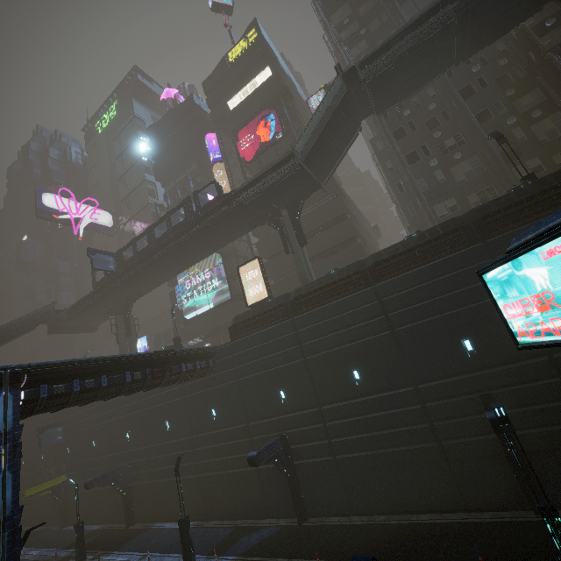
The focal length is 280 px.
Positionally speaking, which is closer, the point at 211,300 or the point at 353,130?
the point at 353,130

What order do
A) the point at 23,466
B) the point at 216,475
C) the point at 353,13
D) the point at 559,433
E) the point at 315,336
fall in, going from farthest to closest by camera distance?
1. the point at 23,466
2. the point at 353,13
3. the point at 216,475
4. the point at 315,336
5. the point at 559,433

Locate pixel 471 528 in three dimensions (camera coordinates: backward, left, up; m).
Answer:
(-12.48, -8.48, -11.01)

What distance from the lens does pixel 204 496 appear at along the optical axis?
21.8 meters

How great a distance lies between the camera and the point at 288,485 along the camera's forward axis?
1745cm

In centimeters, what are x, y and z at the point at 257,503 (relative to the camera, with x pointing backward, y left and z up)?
(-1942, 161, -1545)

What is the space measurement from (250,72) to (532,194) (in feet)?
136

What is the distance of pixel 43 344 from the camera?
68438mm

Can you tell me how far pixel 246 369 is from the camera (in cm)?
2103

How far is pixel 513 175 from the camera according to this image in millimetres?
22000

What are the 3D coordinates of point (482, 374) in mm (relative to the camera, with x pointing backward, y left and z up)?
(-13859, -9983, -4656)

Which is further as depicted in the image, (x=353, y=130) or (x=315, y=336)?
(x=353, y=130)

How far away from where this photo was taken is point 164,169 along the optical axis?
4772cm

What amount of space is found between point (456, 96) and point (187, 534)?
3861cm

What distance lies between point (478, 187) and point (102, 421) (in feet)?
142

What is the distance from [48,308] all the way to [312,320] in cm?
3677

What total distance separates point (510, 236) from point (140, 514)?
35.2m

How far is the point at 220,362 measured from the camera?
2241cm

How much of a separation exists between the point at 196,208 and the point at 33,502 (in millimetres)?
41692

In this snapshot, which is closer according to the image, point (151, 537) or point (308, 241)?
point (151, 537)

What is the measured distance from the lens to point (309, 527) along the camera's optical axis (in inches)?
642

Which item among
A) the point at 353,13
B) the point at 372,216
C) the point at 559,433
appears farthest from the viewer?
the point at 372,216

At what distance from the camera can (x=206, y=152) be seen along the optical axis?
4716 cm
